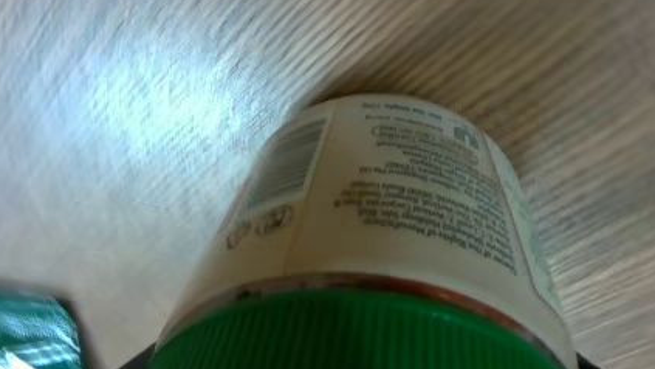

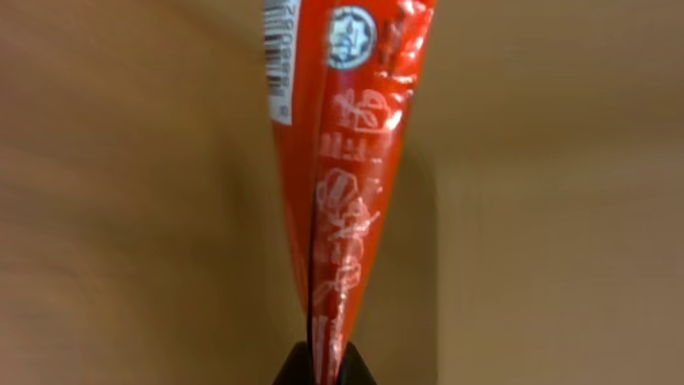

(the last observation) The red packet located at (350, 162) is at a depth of 7.4 centimetres.
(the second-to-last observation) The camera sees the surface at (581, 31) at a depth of 9.7 centimetres.
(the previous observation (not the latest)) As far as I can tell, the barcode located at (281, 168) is 9.4 centimetres from the camera.
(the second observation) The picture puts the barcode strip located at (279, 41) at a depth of 7.5 centimetres.
